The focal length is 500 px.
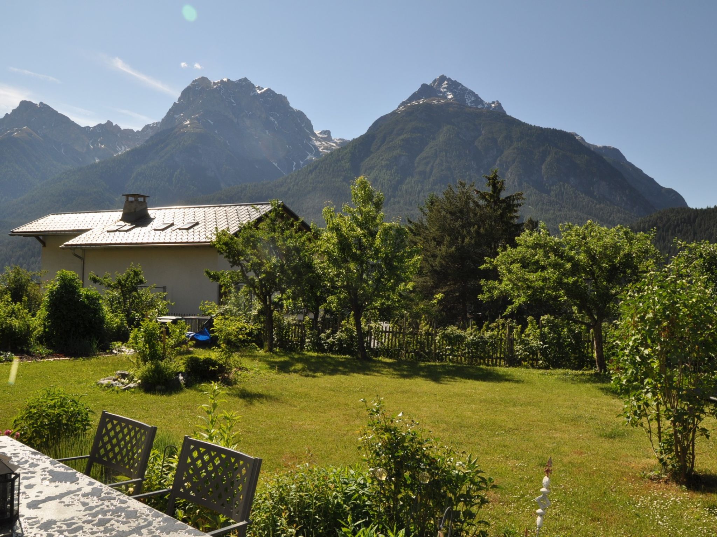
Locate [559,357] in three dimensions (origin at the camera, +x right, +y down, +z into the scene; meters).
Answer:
(6.14, 2.71, 15.38)

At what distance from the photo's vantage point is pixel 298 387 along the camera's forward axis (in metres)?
11.6

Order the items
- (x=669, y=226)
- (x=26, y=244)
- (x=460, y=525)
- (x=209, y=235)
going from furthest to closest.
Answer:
(x=26, y=244)
(x=669, y=226)
(x=209, y=235)
(x=460, y=525)

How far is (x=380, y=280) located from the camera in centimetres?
1664

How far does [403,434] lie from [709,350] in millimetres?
3774

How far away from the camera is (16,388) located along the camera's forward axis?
9.70m

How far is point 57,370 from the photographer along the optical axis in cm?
1201

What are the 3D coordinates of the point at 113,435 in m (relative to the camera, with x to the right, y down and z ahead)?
(-1.91, 1.31, 3.94)

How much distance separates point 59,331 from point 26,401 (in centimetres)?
1053

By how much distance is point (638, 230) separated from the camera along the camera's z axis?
1953 inches

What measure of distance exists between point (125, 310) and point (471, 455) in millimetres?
16906

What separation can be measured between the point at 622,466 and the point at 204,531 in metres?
5.40

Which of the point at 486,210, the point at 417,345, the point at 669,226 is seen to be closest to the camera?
the point at 417,345

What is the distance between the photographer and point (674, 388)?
5.32 metres

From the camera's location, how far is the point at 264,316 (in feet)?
60.1

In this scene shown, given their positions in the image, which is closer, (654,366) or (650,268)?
(654,366)

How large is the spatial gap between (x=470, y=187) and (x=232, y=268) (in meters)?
17.7

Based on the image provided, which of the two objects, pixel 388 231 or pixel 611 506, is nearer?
pixel 611 506

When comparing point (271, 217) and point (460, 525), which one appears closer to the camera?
point (460, 525)

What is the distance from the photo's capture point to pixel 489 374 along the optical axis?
14.2m

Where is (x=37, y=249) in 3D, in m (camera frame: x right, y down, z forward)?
(-48.04, -2.91, 75.31)

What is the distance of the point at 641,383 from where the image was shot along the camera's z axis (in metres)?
5.49

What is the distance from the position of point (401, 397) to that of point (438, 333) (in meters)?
6.46
